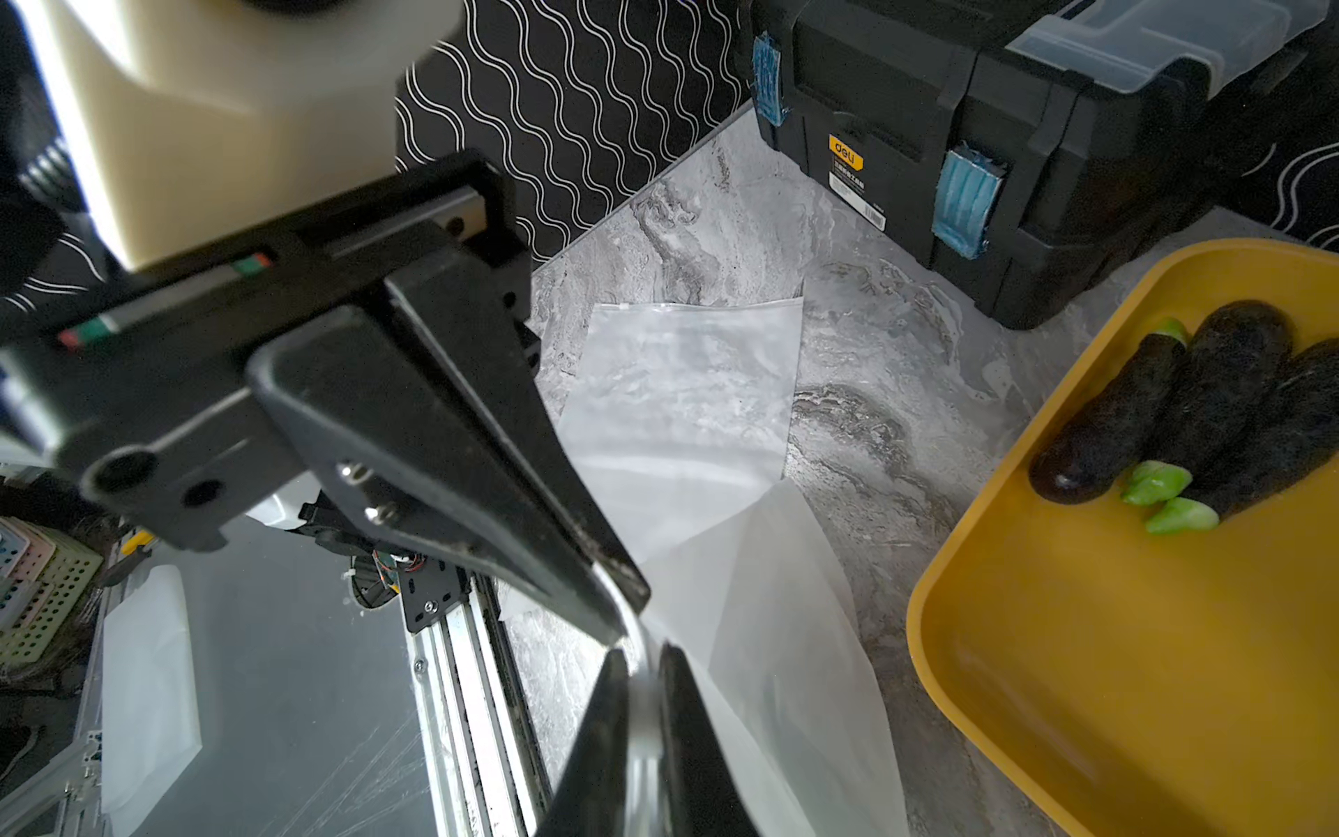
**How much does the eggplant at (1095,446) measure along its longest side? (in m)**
0.136 metres.

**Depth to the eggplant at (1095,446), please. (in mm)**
310 millimetres.

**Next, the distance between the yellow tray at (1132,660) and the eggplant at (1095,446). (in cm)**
12.4 centimetres.

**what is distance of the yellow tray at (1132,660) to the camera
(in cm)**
29.0 centimetres.

